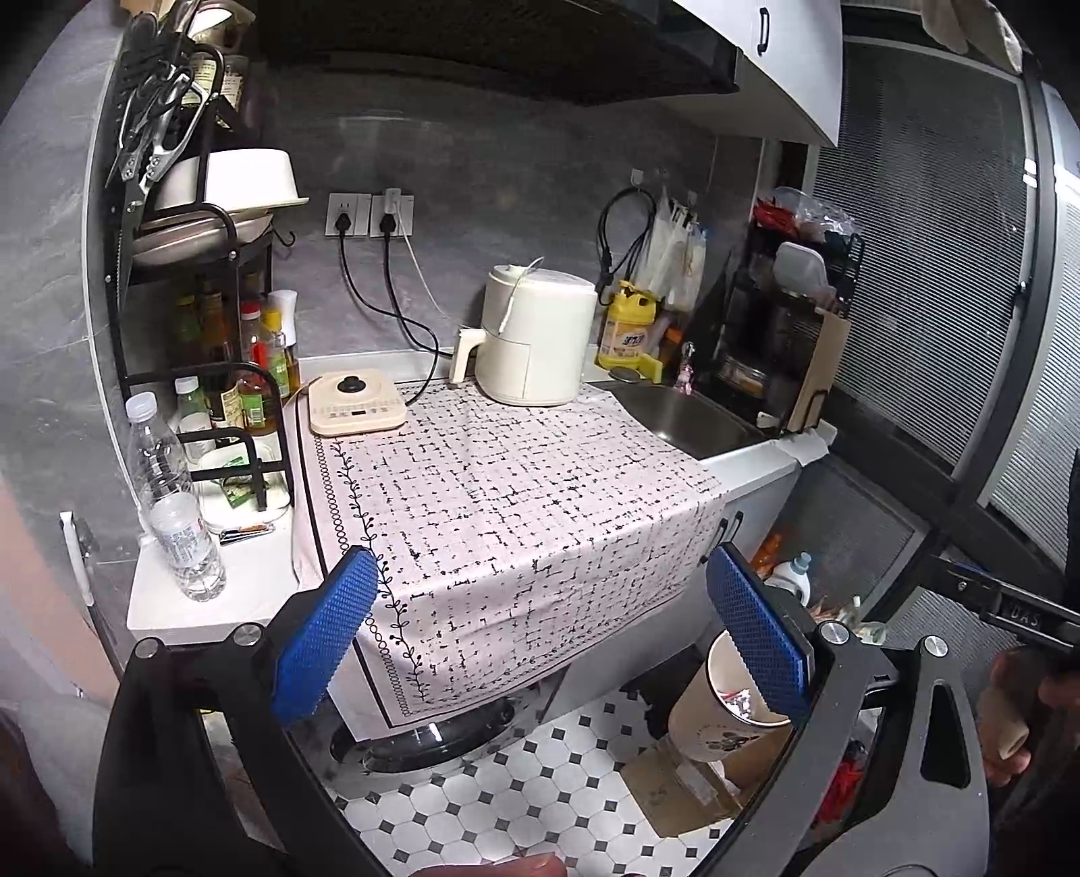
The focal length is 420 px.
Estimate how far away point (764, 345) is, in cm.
103.1
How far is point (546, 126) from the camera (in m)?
0.745
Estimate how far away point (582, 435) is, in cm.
77.3
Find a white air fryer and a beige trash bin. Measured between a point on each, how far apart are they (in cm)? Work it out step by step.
White air fryer: pixel (532, 337), depth ≈ 74.9 cm
Beige trash bin: pixel (705, 708), depth ≈ 57.2 cm
Difference in the image plane ≈ 72.9 cm
Depth difference = 74.9 - 57.2 = 17.7 cm
Distance = √(difference in the image plane² + depth difference²) = √(72.9² + 17.7²) = 75.0 cm
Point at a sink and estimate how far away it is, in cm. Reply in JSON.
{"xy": [682, 417], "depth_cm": 110.6}
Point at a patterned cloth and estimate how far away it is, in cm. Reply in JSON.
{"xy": [512, 500], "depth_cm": 57.4}
